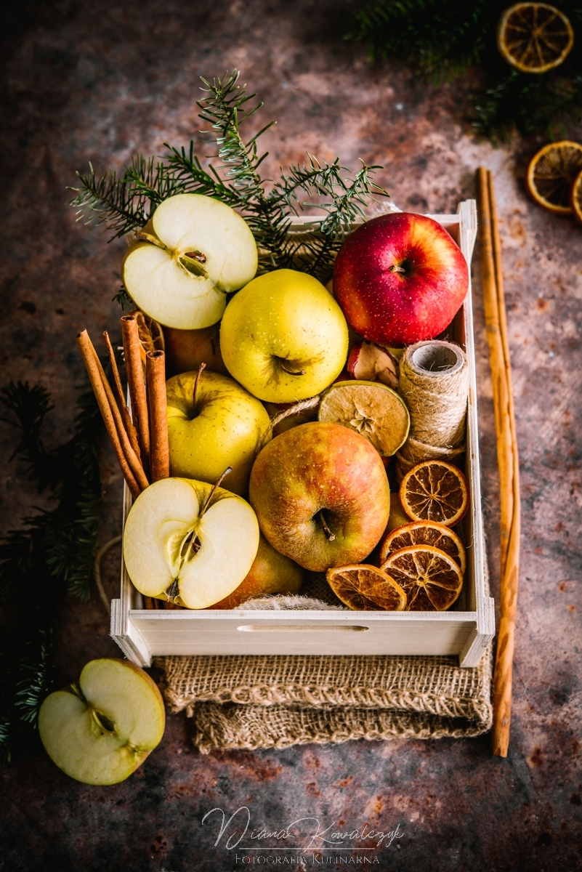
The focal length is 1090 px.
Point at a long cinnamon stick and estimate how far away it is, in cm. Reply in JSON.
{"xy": [503, 458], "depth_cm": 65.9}
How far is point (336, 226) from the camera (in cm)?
59.5
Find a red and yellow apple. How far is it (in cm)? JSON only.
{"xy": [320, 494], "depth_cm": 54.4}
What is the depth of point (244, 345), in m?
0.563
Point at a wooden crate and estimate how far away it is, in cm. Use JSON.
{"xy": [333, 625], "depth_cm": 56.5}
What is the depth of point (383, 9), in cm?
78.8
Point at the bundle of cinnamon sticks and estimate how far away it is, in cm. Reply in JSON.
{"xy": [143, 410], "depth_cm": 56.5}
